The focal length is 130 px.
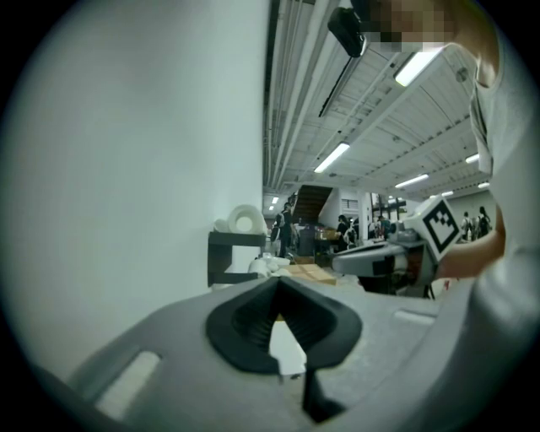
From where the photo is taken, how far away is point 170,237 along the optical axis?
9.9 cm

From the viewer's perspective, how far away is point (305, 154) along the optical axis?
2.660 meters

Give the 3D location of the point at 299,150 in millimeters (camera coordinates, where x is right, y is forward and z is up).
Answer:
(571, 2525, 1380)

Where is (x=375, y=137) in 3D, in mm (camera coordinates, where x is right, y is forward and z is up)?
(1902, 1793, 1446)

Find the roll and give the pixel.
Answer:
[246,219]

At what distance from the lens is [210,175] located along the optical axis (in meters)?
0.185

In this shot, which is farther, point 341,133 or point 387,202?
point 387,202

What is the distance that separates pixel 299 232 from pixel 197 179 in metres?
3.569

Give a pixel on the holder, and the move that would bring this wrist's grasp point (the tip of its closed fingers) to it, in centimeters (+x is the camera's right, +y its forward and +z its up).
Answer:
[229, 259], offset (-12.4, 21.5, -6.6)

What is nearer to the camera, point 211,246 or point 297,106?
point 211,246

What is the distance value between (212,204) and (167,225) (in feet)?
0.364

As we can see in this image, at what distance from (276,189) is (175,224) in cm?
364.2

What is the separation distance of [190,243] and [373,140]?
3033 millimetres

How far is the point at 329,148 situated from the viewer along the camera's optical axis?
2.374 m

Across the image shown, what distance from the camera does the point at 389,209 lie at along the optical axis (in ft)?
11.180

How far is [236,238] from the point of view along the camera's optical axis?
20.1 centimetres

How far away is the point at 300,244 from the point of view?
3.509 meters

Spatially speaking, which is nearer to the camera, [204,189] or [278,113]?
[204,189]

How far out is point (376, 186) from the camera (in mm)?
3453
